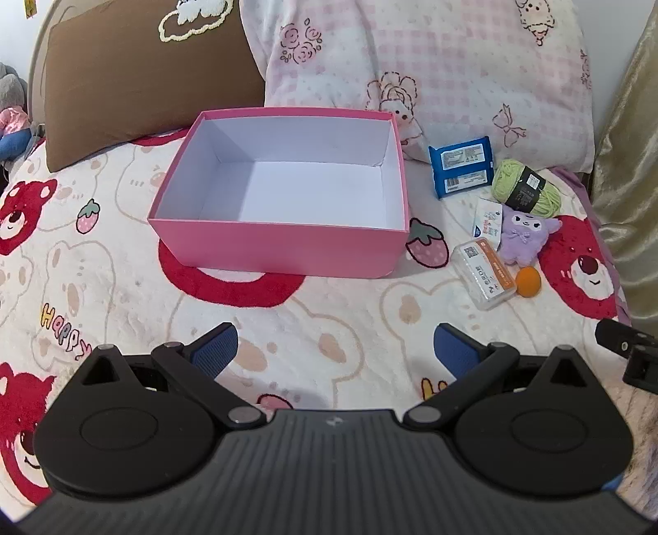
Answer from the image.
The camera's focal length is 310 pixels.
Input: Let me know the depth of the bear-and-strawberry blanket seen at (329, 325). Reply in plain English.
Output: The z-distance from the camera to the bear-and-strawberry blanket seen at (329, 325) is 35.1cm.
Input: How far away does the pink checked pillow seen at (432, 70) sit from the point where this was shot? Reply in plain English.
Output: The estimated depth of the pink checked pillow seen at (432, 70) from the camera is 40.8cm.
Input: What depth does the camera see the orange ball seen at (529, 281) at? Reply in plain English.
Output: The orange ball seen at (529, 281) sits 35.6cm from the camera.
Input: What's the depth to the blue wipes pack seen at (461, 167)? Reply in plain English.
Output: The estimated depth of the blue wipes pack seen at (461, 167) from the camera is 44.6cm.
